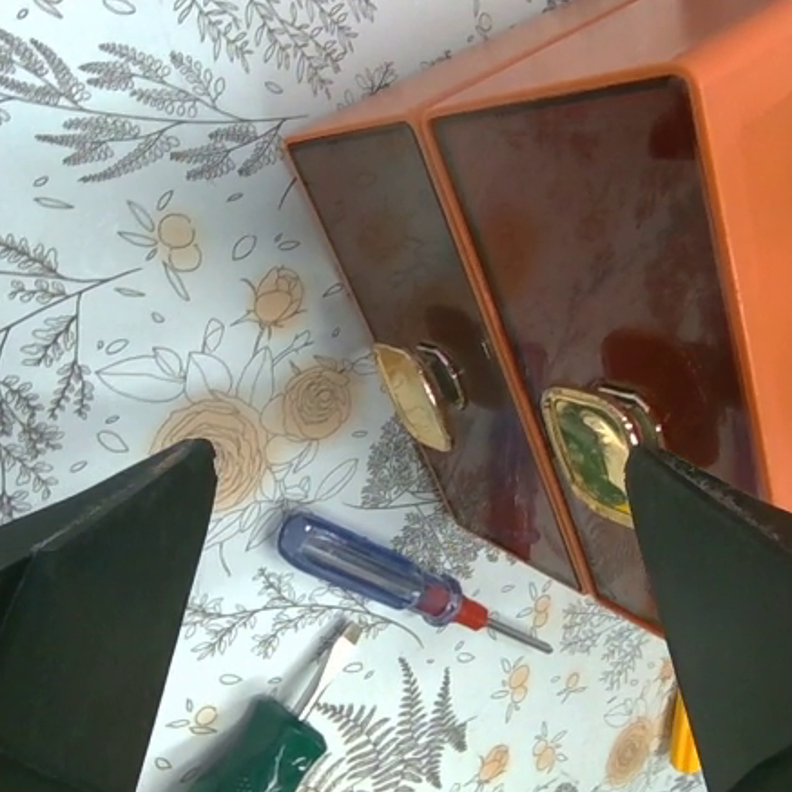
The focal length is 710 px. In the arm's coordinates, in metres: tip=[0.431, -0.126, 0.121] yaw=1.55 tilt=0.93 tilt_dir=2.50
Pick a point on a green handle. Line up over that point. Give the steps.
Green handle: at (278, 747)
Spot straight below the gripper: (230, 388)
Error right in the image ~ 0.003 m
Error up in the image ~ -0.120 m
Image right, in the arm's axes = (cos(yaw), sin(yaw)) = (cos(1.55), sin(1.55)) = (0.021, 1.000)
Image up, in the arm's axes = (-sin(yaw), cos(yaw)) = (-1.000, 0.021)
Move = error right * image right + error up * image up = 0.003 * (0.021, 1.000) + (-0.120) * (-1.000, 0.021) = (0.120, 0.000) m
Target = tip + move = (0.431, -0.126) + (0.120, 0.000) = (0.551, -0.126) m
Distance to move = sqrt(0.120**2 + 0.000**2) = 0.120 m
Already lined up (within 0.02 m)? 0.120 >= 0.02, so no
